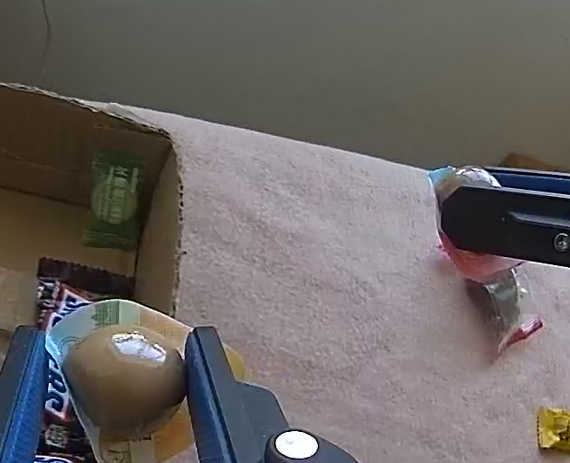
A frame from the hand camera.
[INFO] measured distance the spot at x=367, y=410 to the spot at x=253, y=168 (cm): 15.0
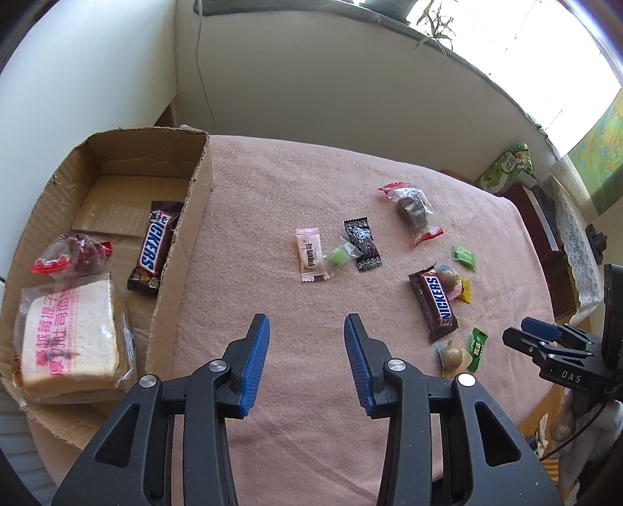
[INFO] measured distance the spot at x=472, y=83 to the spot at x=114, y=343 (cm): 90.5
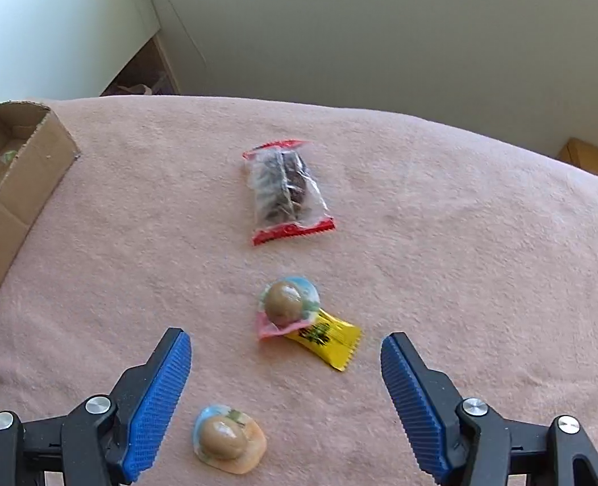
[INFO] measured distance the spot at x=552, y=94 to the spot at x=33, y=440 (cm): 81.4
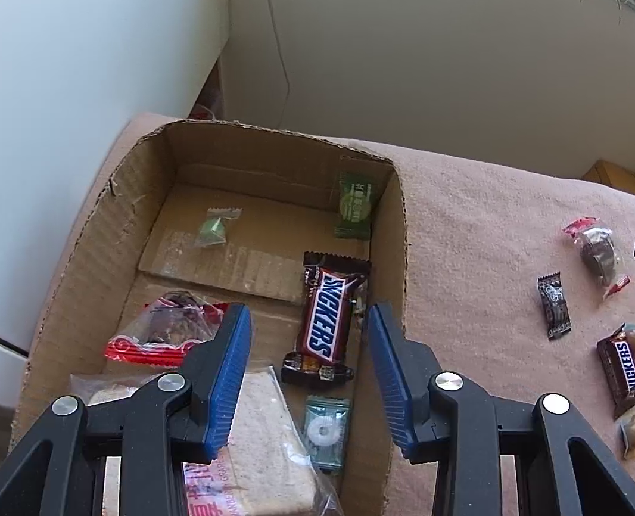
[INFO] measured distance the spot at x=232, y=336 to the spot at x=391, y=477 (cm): 9.7
